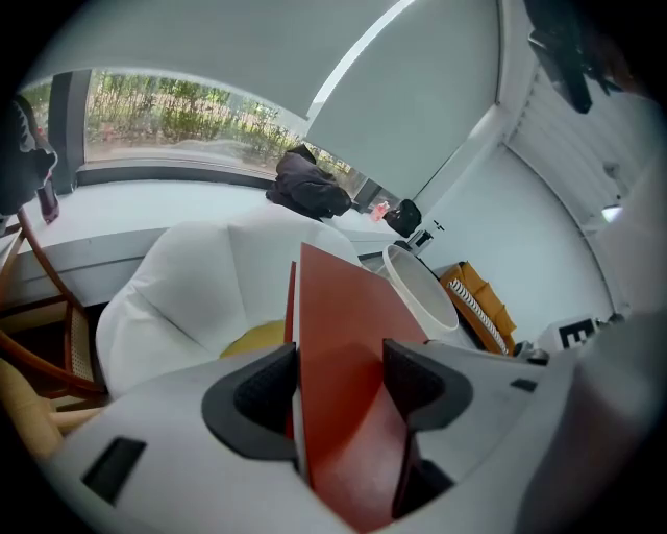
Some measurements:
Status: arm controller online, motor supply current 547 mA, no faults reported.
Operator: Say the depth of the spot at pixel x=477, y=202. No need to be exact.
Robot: 1923 mm.
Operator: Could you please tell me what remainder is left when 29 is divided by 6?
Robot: The remainder is 5 when 29 is divided by 6.
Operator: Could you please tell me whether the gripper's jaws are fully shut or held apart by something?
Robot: Open, around a reddish-brown object
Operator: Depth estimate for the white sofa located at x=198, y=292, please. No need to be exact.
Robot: 279 mm.
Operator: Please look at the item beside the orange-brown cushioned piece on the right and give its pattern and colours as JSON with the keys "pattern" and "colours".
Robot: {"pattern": "striped", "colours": ["black", "white"]}
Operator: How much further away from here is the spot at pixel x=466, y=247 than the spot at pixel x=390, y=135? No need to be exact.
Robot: 1462 mm.
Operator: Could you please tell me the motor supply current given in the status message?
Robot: The motor supply current is 547 mA.
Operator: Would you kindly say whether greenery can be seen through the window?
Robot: Yes, green plants can be seen outside the window.
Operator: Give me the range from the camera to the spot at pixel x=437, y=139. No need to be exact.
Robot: 983 mm.
